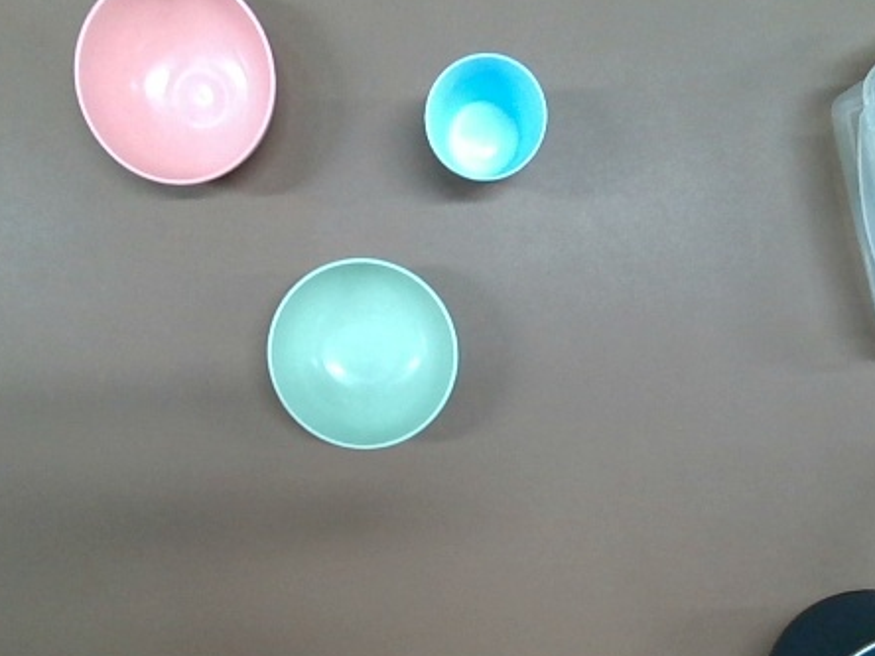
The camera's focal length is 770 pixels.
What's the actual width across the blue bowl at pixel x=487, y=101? 83 millimetres.
